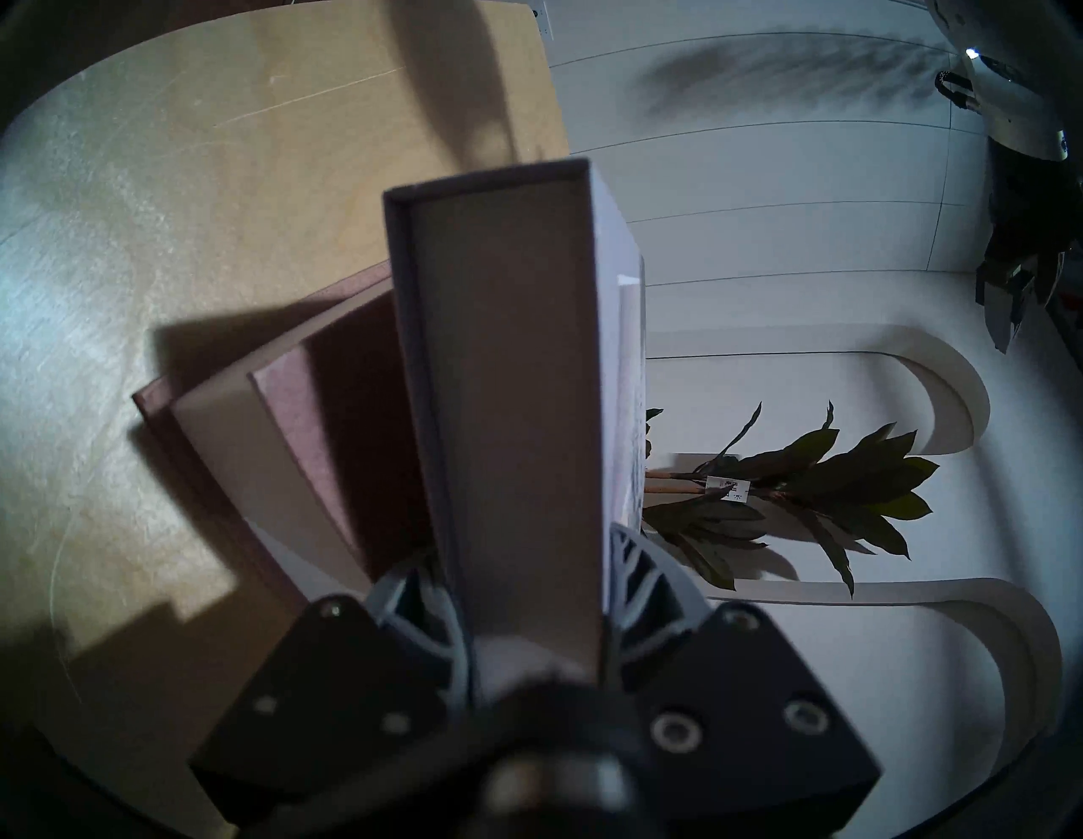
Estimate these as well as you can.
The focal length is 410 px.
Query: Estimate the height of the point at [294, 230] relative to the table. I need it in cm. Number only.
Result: 0.0
